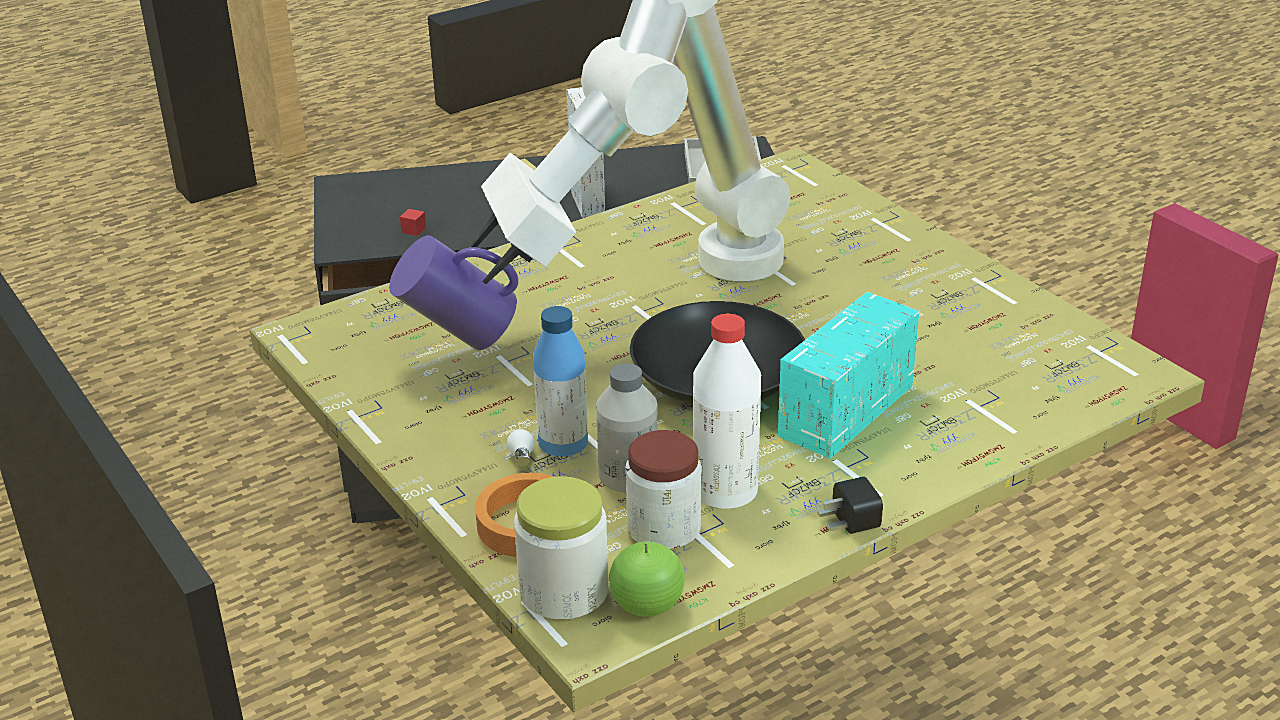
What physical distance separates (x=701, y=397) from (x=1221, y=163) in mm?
2729

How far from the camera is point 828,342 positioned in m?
1.610

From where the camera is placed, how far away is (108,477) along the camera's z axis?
116.9cm

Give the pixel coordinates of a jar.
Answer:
[663,489]

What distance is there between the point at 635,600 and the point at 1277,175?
9.446ft

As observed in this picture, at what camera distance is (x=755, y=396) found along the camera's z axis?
1.489m

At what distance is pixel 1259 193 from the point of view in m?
3.698

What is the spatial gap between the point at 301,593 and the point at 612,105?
1.278m

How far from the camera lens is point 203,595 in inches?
42.20

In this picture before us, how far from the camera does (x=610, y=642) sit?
54.93 inches

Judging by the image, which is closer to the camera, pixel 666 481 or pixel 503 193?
pixel 666 481

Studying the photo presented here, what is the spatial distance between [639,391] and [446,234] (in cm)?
109.2

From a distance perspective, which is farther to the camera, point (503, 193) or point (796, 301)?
point (796, 301)

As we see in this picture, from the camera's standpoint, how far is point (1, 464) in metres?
1.715

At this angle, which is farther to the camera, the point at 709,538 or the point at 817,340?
the point at 817,340

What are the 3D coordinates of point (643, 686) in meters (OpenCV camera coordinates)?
(0.005, 0.490, 2.429)

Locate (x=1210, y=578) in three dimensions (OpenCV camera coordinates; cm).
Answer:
(91.9, 35.2, 261.0)

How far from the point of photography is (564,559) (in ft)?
4.510
